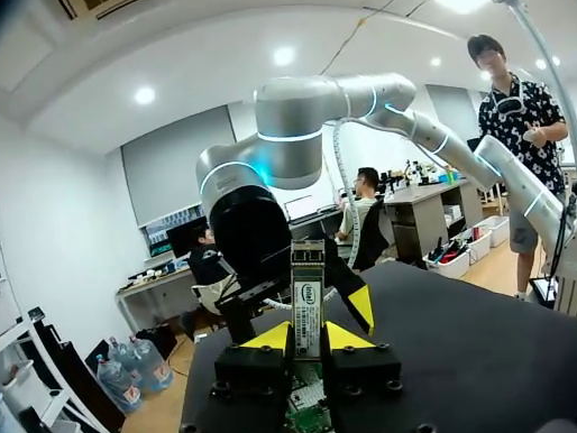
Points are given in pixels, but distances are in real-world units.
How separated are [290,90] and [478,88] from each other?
6.101 metres

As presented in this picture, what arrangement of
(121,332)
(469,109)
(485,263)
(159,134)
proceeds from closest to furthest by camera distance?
(485,263) → (121,332) → (159,134) → (469,109)

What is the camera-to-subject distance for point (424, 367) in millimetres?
270

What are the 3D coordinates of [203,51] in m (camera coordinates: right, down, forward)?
(-0.770, -1.469, 1.614)

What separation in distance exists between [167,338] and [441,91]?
5952mm

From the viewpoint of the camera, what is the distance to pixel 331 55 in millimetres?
2272

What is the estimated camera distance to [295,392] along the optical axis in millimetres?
213

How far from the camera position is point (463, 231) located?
1.952 metres

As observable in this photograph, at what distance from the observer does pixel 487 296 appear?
13.52 inches

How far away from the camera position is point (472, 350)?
0.247 metres

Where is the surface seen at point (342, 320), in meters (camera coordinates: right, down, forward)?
(0.125, 0.242, 0.504)

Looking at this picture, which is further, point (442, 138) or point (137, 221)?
point (137, 221)

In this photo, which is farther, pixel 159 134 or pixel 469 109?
pixel 469 109

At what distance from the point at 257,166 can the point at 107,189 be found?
328.9cm

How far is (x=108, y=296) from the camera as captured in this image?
76.48 inches

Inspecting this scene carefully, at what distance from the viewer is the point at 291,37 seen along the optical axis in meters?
1.784

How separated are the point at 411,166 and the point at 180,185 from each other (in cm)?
311.2

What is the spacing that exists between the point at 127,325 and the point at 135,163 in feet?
7.179

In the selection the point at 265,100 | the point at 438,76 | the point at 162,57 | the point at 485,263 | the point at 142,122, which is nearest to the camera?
the point at 265,100

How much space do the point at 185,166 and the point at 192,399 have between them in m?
3.060

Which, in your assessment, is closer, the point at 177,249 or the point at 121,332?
the point at 121,332

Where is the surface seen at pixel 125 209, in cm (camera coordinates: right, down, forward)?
(-240.4, -15.6, 287.3)

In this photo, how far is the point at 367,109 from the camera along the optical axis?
425 millimetres
